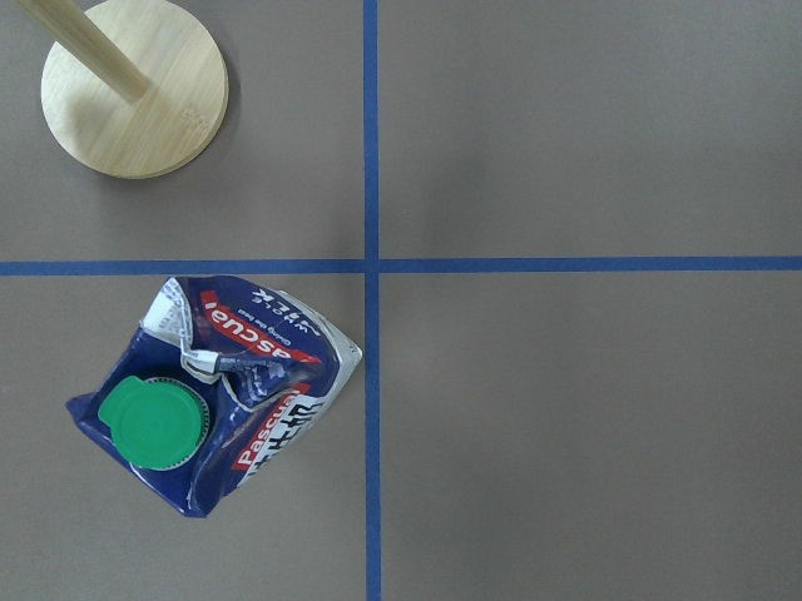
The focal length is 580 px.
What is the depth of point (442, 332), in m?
0.408
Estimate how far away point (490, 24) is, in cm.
41.8
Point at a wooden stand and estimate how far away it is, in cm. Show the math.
Position in the image: (134, 112)
Edge pixels: (41, 89), (227, 89)
Span in pixels = 227 - 41 = 186 px
True span ≈ 12.9 cm
Depth = focal length * true span / span in pixels = 580 * 12.9 / 186 = 40.2 cm
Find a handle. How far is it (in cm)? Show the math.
Position in the image: (73, 30)
Edge pixels: (73, 54), (98, 28)
Span in pixels = sqrt((98 - 73)^2 + (54 - 28)^2) = 36 px
True span ≈ 2.1 cm
Depth = focal length * true span / span in pixels = 580 * 2.1 / 36 = 33.8 cm
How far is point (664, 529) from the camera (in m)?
0.403
